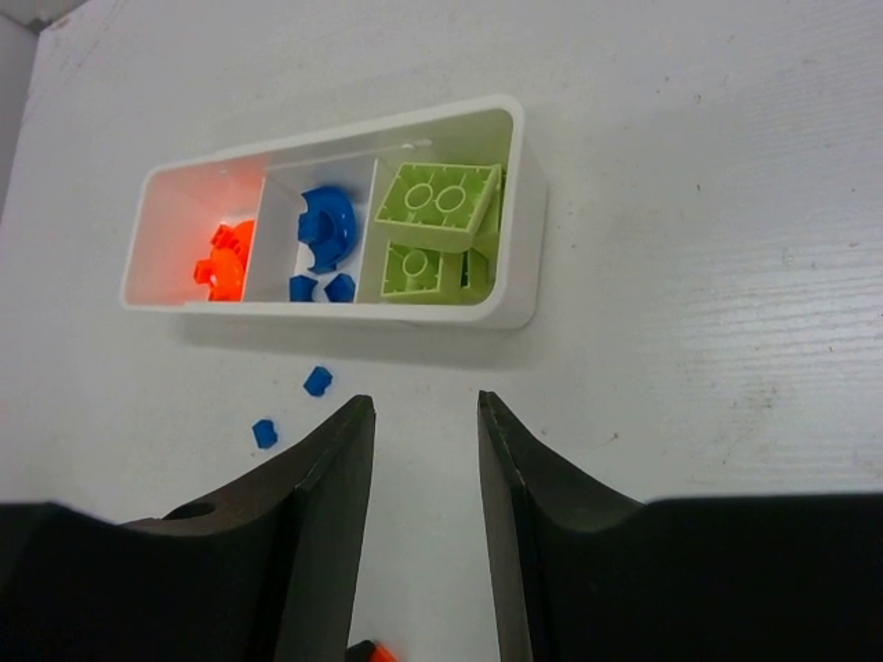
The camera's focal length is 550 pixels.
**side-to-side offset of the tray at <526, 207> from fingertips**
4.2 cm to the right.

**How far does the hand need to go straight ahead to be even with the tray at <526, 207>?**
11.4 cm.

